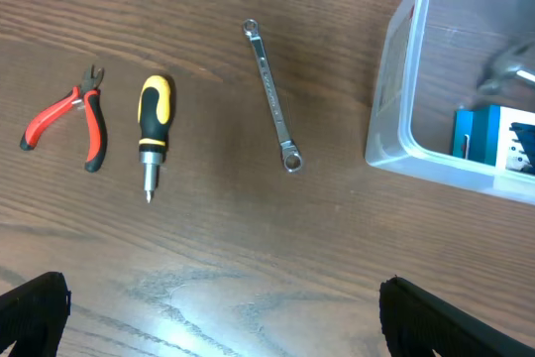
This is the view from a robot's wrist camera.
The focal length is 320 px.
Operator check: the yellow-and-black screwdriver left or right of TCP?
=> Left.
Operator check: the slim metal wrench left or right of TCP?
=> Right.
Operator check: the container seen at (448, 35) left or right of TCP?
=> Right.
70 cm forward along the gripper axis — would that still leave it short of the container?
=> No.
